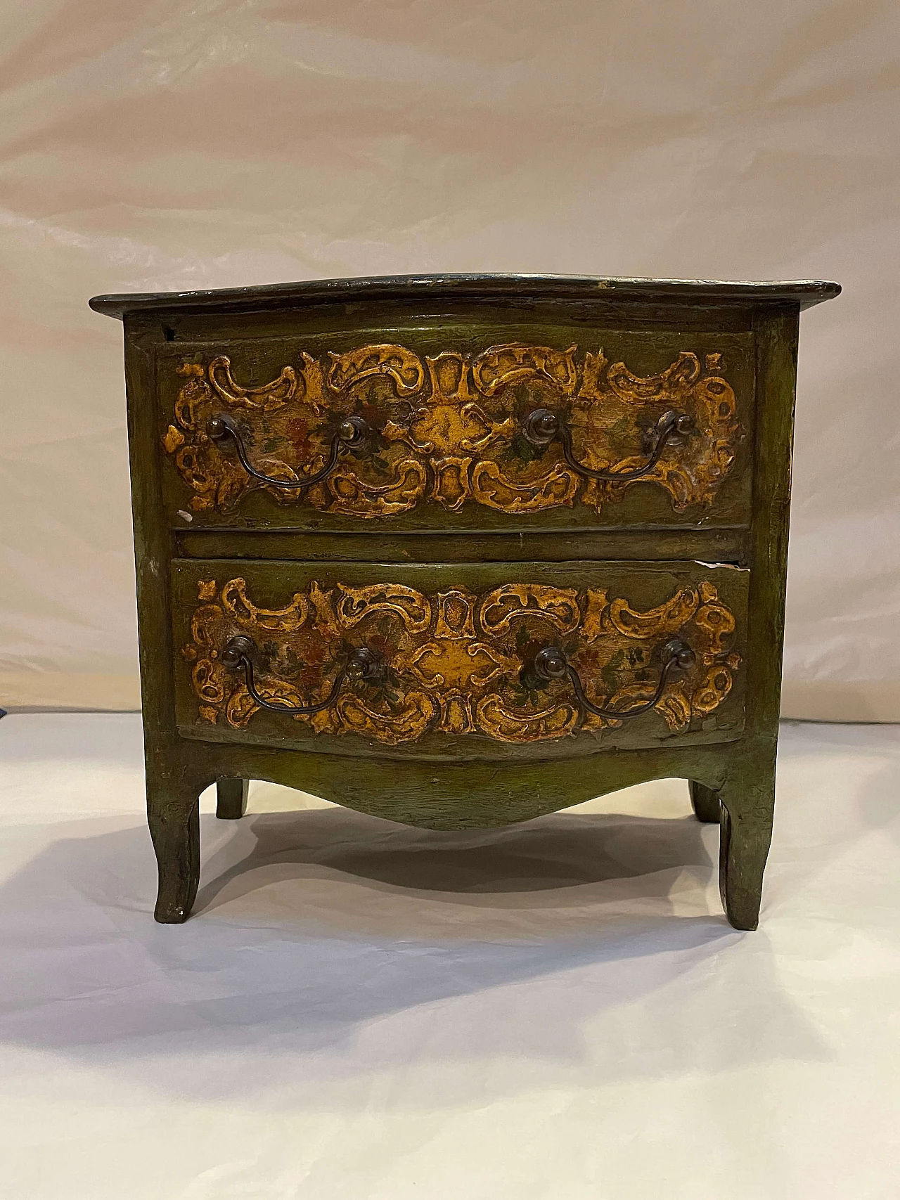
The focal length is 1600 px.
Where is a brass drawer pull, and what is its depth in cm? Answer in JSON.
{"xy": [654, 442], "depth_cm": 73.9}
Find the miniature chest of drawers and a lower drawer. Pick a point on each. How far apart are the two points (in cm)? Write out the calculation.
Miniature chest of drawers: at (463, 551), depth ≈ 74.8 cm
Lower drawer: at (460, 655), depth ≈ 75.0 cm
Difference in the image plane ≈ 4.9 cm
Depth difference = 75.0 - 74.8 = 0.2 cm
Straight-line distance = √(difference in the image plane² + depth difference²) = √(4.9² + 0.2²) = 4.9 cm
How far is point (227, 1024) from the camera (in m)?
0.721
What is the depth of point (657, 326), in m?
0.745
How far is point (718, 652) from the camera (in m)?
0.765
